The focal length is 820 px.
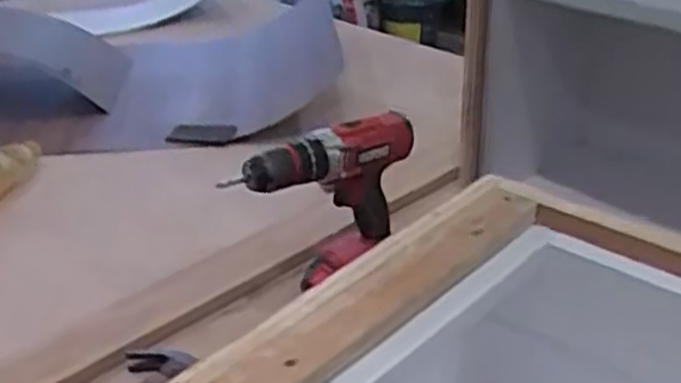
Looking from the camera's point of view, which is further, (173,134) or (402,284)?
(173,134)

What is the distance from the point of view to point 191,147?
1.353 meters

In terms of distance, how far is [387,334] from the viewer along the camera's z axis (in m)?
0.509

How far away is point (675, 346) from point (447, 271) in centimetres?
18.5

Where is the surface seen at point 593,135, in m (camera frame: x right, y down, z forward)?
(0.345, -0.076, 1.123)

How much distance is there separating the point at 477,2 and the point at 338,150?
385mm

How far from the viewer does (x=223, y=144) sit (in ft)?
4.353

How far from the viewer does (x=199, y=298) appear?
1.011 meters

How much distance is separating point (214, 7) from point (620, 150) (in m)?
1.481

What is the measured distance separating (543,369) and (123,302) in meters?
0.562

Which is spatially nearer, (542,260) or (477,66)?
(542,260)

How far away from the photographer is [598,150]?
1.146 m

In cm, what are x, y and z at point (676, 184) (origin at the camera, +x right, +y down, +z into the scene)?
(44.4, -0.9, 108.8)

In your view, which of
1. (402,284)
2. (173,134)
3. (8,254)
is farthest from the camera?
(173,134)

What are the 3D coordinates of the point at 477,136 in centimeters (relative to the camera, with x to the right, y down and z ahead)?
(22.4, -8.9, 133.9)

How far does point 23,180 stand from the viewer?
4.055ft

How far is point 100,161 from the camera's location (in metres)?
1.351

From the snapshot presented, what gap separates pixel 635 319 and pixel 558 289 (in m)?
0.063

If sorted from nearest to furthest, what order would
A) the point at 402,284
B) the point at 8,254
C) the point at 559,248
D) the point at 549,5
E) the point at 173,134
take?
1. the point at 402,284
2. the point at 559,248
3. the point at 549,5
4. the point at 8,254
5. the point at 173,134

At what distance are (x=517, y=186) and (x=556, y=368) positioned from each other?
159 millimetres

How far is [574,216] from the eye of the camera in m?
0.641

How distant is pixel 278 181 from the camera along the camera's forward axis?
829mm

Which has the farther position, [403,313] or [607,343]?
[607,343]
